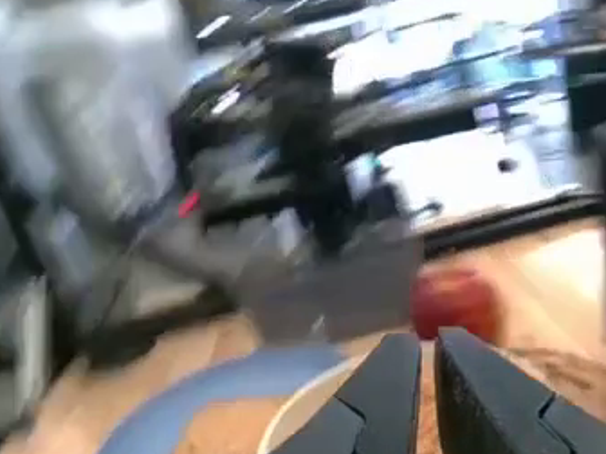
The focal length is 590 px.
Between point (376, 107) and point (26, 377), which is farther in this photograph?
point (26, 377)

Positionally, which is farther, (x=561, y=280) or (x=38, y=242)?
(x=38, y=242)

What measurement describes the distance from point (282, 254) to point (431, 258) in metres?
0.221

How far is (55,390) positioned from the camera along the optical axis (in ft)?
2.290

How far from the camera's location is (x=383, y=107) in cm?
60.5

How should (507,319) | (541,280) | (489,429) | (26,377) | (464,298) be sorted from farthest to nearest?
(26,377)
(541,280)
(507,319)
(464,298)
(489,429)

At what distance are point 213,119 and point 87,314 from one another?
0.298m

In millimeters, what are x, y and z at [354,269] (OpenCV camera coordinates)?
(54, 43, 591)

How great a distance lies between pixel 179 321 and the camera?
788 millimetres

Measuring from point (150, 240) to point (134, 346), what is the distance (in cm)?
13.3

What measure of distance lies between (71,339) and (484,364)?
2.553 ft

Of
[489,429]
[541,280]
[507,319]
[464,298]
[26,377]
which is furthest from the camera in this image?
[26,377]

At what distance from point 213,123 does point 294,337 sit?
23.0 cm

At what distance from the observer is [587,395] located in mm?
384

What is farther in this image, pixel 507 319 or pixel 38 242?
pixel 38 242

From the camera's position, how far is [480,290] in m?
0.410

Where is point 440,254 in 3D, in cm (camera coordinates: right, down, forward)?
(18.6, 3.8, 77.0)

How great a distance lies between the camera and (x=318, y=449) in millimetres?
62

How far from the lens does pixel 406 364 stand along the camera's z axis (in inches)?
3.38

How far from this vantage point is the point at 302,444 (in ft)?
0.208

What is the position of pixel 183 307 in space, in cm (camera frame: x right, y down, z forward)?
(-15.4, 10.6, 79.1)

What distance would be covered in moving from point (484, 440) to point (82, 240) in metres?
0.767

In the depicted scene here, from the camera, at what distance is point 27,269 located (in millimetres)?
758
